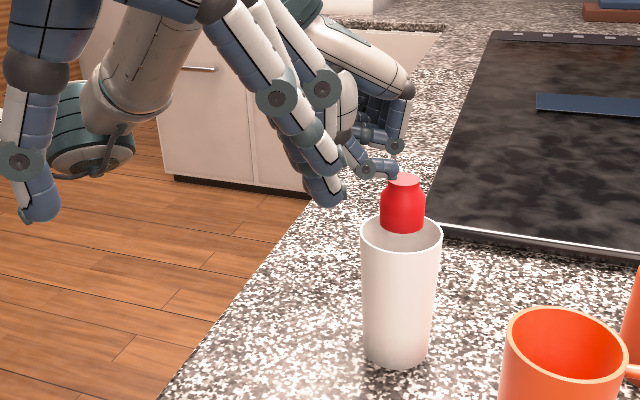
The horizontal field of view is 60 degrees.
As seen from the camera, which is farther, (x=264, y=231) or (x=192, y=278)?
(x=264, y=231)

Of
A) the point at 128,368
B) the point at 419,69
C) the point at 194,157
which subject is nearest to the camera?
the point at 419,69

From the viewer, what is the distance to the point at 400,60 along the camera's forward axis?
231.3cm

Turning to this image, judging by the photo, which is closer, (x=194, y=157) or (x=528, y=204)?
(x=528, y=204)

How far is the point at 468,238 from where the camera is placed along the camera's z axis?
73.3 centimetres

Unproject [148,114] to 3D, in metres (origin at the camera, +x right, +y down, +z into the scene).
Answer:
(-0.170, -0.085, 0.550)

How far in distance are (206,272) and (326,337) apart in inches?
69.19

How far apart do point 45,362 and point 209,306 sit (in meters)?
0.568

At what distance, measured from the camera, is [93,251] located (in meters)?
2.441

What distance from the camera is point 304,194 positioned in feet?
9.241

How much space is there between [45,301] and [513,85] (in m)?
1.839

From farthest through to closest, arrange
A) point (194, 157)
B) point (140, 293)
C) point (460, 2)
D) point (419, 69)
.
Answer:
point (194, 157)
point (460, 2)
point (140, 293)
point (419, 69)

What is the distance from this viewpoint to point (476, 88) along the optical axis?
129.5cm

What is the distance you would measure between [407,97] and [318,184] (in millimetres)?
225

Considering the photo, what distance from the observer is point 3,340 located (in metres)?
1.938

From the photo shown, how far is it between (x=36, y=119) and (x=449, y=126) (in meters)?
1.026

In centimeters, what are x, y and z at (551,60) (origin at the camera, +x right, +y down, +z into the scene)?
(63.0, -38.0, 151.3)

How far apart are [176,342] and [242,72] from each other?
1.875 meters

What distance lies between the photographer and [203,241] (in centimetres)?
249.4

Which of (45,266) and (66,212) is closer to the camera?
(45,266)

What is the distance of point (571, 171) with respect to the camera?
880 mm

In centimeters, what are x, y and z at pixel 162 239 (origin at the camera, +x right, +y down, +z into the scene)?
(-71.4, 17.9, 251.8)

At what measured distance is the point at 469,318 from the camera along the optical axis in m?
0.614
